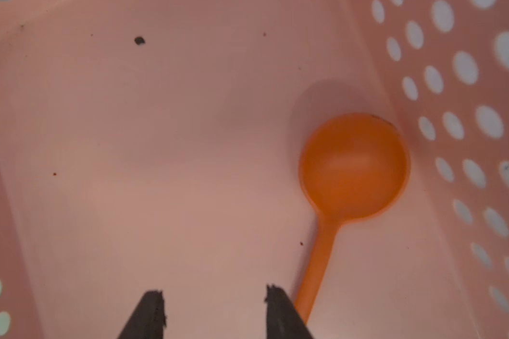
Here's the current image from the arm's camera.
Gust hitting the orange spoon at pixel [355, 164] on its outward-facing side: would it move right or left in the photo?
Left.
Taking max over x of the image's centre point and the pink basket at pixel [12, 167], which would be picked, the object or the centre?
The centre.
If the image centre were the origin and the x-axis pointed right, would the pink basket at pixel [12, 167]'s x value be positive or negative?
Negative.
